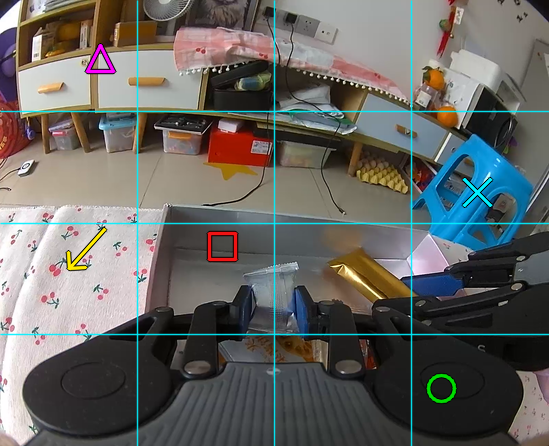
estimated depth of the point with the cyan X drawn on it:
0.640 metres.
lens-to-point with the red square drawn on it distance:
0.196 metres.
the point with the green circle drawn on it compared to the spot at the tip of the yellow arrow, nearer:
The point with the green circle drawn on it.
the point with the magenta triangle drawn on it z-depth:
0.518 metres.
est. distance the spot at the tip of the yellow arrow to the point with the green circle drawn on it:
0.228 metres.
